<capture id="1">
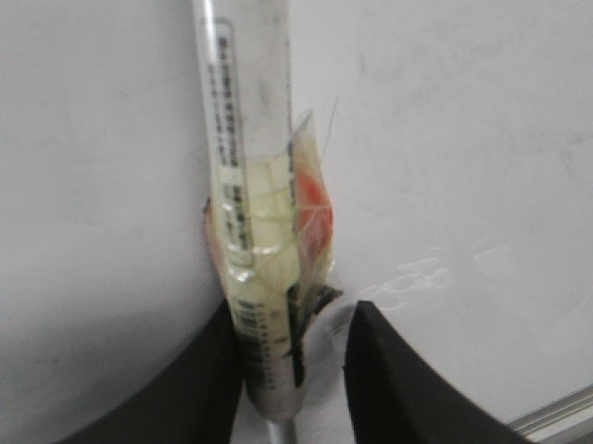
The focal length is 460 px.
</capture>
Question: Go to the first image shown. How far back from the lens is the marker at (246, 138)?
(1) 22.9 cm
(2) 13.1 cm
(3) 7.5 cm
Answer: 3

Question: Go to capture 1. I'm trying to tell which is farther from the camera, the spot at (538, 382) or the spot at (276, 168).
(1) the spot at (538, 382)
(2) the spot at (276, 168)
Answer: 1

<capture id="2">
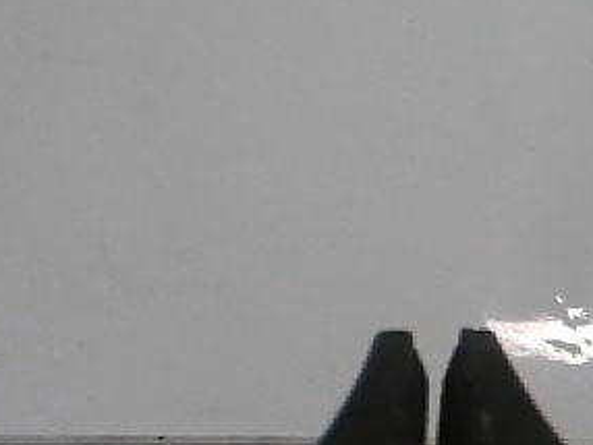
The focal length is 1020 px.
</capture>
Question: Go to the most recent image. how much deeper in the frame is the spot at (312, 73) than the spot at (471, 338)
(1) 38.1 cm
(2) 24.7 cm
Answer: 2

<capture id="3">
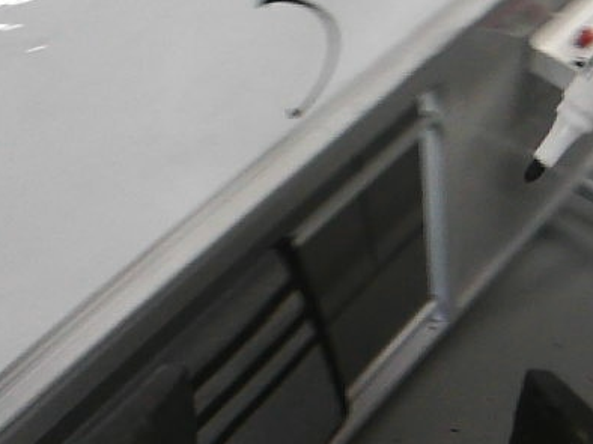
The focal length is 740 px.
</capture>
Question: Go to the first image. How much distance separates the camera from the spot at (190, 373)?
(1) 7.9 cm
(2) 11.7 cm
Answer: 1

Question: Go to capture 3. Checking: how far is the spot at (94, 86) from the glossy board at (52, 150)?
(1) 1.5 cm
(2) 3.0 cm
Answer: 2

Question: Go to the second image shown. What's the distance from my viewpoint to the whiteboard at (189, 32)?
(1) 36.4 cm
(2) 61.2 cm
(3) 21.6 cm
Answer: 1

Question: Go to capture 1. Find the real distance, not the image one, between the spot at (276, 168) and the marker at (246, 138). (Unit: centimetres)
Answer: 0.8 cm.

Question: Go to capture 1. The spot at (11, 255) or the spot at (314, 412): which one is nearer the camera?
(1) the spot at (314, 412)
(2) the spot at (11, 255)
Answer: 2

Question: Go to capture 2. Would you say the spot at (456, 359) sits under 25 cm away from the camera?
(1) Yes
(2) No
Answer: 1

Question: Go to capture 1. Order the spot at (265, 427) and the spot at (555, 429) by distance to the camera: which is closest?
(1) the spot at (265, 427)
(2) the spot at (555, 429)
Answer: 1

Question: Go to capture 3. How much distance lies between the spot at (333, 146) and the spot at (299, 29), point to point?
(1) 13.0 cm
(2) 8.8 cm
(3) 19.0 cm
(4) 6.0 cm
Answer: 4

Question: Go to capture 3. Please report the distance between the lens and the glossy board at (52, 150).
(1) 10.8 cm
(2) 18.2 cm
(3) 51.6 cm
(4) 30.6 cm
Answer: 4

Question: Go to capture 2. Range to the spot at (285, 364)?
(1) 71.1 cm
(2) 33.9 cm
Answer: 2

